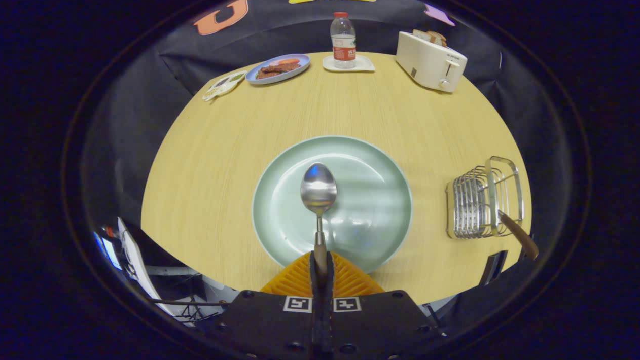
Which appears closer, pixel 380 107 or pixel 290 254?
pixel 290 254

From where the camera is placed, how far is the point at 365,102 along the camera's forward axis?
282mm

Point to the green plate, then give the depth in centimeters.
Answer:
(370,164), 21.9 centimeters

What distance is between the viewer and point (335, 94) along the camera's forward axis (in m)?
0.300

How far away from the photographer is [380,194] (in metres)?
0.206

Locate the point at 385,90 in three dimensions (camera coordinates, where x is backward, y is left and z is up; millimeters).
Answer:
(-293, -145, 235)

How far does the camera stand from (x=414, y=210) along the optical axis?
0.201 meters

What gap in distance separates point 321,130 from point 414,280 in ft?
1.027

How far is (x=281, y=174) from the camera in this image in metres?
0.227

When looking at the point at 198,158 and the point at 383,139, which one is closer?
the point at 383,139

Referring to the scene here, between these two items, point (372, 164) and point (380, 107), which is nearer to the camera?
point (372, 164)

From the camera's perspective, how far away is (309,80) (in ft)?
1.092

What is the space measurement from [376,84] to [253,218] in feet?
1.302

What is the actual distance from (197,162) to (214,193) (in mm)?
117

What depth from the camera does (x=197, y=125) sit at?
341 mm

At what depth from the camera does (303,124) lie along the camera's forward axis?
0.912 feet

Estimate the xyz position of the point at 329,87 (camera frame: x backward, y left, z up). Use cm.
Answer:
(-31.3, -1.9, 24.1)

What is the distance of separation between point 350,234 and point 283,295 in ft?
0.466

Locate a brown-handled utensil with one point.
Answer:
[520, 235]

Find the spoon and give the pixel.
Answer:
(318, 192)
